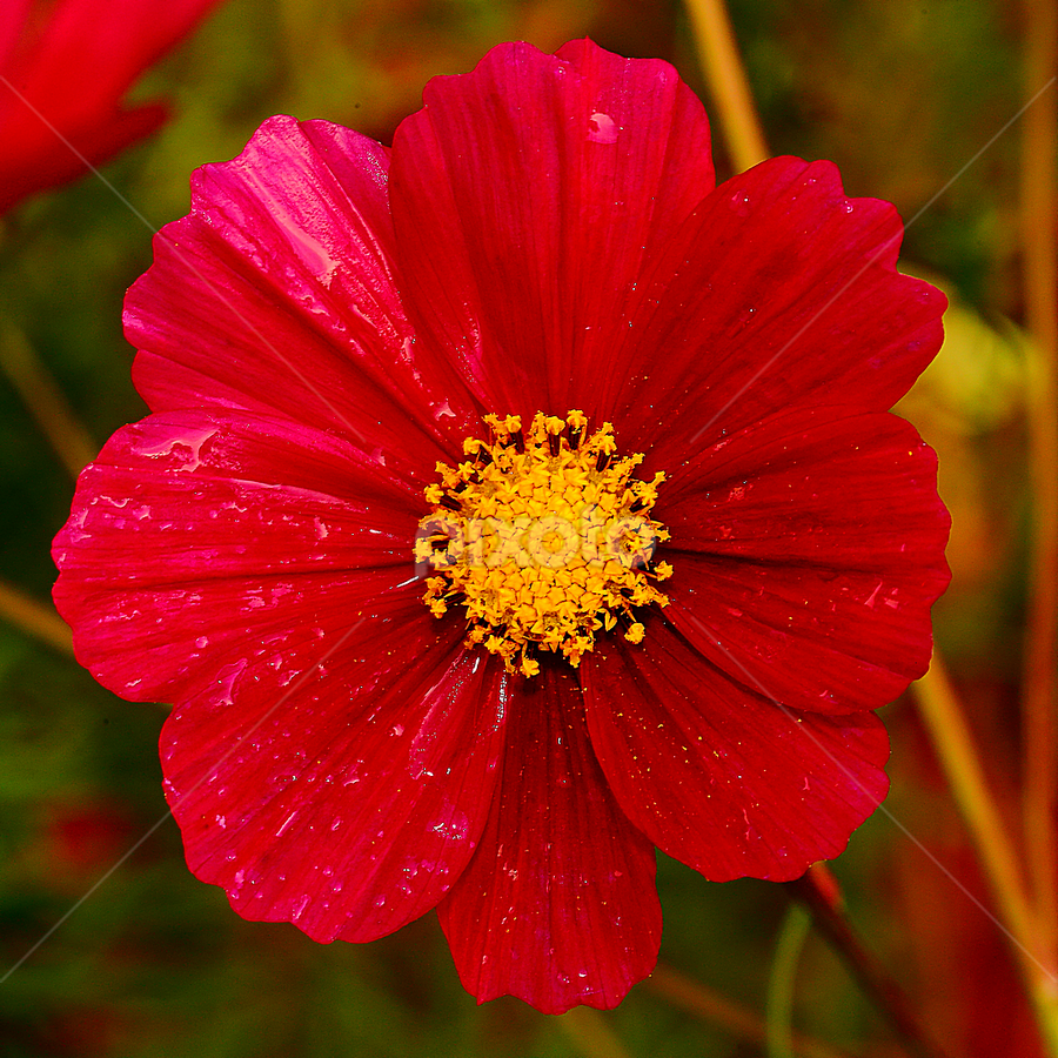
> Would the pink-tinged petal at x=541, y=213 make it through a 1 cm-wide passage? Format: JSON
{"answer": false}
> Judging by the image, how wide do you think the flower disc florets is? I need it in centimetres. Format: JSON
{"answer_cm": 2.0}
> In the actual world, the pink-tinged petal at x=541, y=213 is how far from the flower disc florets at x=542, y=538? I need it in centimetres. Format: JSON
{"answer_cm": 2.4}
